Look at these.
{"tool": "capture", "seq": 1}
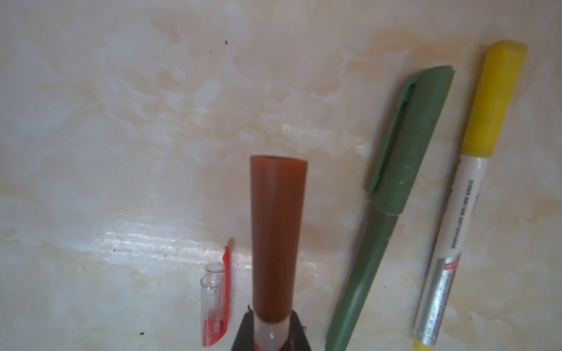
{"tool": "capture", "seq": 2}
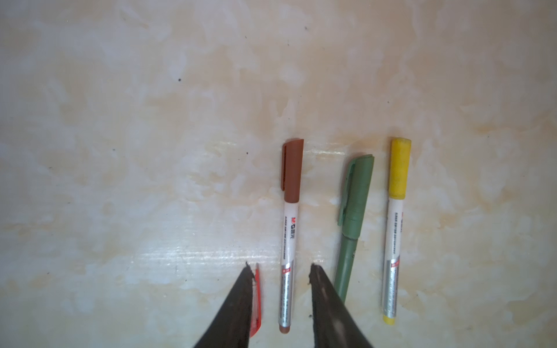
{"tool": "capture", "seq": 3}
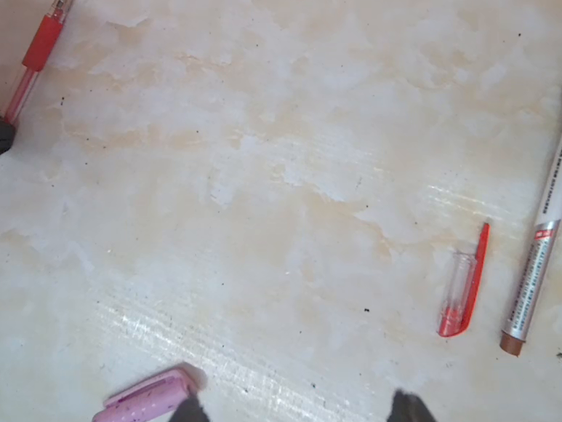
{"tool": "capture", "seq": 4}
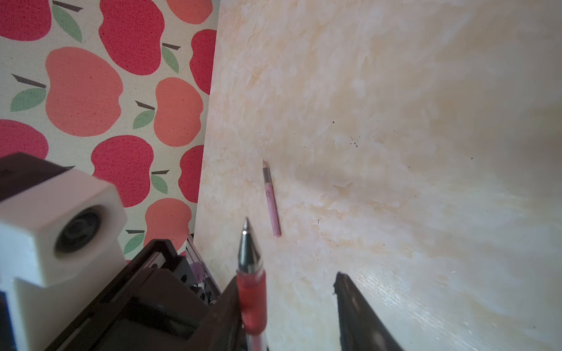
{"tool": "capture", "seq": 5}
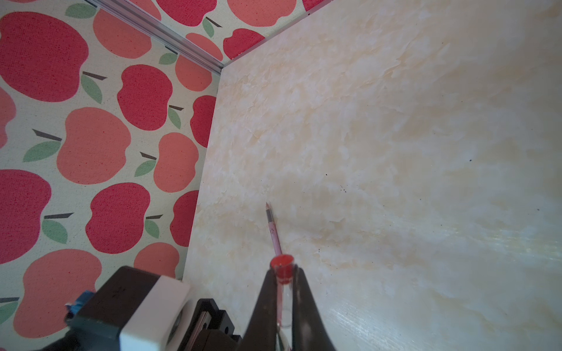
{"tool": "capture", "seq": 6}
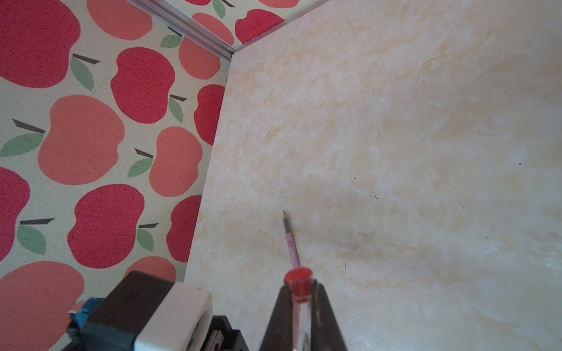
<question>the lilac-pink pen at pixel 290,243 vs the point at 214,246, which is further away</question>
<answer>The point at 214,246</answer>
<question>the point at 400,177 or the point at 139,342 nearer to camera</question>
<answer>The point at 139,342</answer>
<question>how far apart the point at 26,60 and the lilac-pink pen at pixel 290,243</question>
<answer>Roughly 62.2cm</answer>
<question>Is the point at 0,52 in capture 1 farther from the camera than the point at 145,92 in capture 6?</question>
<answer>No</answer>
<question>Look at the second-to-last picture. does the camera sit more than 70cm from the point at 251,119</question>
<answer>No</answer>
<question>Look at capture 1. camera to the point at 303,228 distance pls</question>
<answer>Roughly 12.2cm</answer>
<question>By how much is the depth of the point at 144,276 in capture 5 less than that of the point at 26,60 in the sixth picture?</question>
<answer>38.8cm</answer>
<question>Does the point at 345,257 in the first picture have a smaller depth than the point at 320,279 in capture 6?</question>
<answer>Yes</answer>
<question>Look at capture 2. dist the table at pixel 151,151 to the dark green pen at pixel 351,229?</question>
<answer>Roughly 15.2cm</answer>
